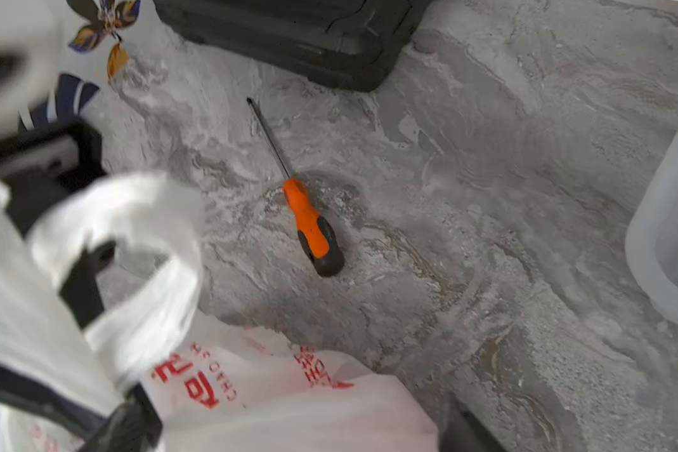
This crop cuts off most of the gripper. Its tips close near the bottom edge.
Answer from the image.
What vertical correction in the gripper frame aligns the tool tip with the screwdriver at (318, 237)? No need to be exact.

Down: 13 cm.

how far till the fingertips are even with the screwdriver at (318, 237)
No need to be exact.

27 cm.

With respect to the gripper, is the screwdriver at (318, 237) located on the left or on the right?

Right.

